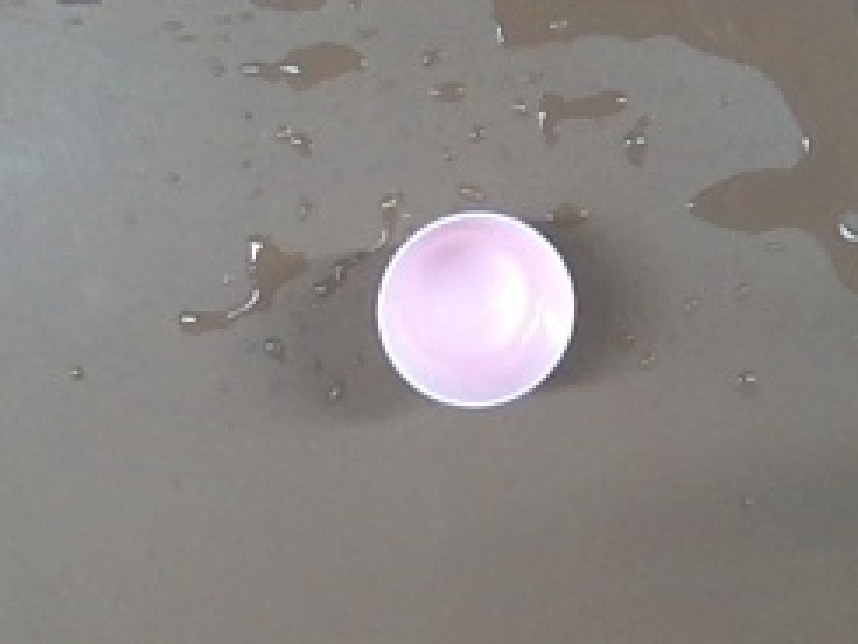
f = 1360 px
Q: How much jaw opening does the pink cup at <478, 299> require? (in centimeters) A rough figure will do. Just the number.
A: 8
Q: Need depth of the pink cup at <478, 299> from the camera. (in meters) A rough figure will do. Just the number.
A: 0.57
